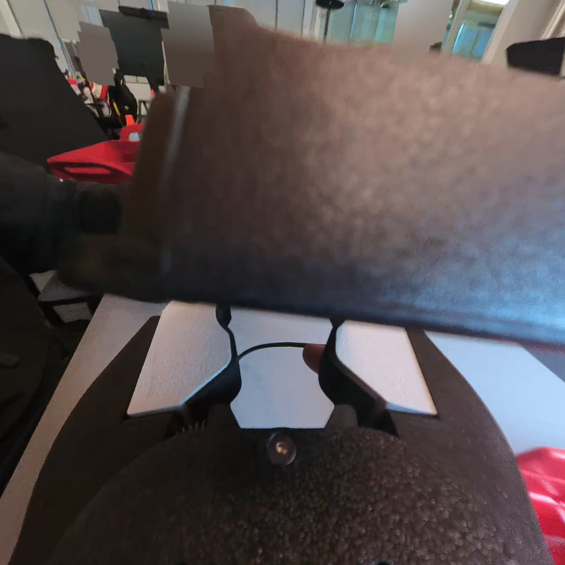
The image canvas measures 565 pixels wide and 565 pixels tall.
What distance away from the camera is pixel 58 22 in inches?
148.75

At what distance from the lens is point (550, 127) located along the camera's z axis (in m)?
0.040

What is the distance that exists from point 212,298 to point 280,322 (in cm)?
29.1

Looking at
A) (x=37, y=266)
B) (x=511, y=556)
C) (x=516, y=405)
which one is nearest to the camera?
(x=511, y=556)

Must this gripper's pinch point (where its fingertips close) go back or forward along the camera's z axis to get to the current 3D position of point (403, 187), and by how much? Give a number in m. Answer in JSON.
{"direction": "back", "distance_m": 0.104}

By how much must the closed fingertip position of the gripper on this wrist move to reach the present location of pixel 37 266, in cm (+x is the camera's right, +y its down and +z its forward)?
(-35.4, -1.4, 19.9)

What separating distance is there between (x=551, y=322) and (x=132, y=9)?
5.559 metres

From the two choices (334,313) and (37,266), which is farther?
(37,266)

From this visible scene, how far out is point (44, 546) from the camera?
0.133ft

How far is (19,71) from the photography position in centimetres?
75.2

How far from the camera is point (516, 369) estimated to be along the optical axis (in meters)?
0.293

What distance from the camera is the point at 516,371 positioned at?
0.955ft

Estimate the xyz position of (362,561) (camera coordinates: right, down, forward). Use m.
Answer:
(0.012, 0.043, 0.037)

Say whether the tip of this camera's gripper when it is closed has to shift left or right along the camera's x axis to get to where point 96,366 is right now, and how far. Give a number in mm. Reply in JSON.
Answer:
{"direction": "left", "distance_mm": 202}

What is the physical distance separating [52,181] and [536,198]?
476 millimetres

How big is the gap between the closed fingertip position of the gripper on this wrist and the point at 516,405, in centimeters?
31.2

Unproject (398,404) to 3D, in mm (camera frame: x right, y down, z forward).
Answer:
(30, 32, 62)

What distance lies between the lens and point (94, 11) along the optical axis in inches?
150.90

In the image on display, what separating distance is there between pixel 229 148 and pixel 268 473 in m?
0.060

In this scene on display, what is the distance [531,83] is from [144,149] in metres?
0.067

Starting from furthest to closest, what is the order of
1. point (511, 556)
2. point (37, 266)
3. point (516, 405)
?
point (37, 266) > point (516, 405) > point (511, 556)

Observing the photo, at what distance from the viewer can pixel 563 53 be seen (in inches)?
46.57

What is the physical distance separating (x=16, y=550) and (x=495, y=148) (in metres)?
0.106

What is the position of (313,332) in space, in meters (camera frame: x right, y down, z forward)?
(0.042, 0.066, 0.317)

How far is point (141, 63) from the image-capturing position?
3.343 metres

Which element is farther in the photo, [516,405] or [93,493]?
[516,405]

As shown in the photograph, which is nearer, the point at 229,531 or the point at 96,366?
the point at 229,531
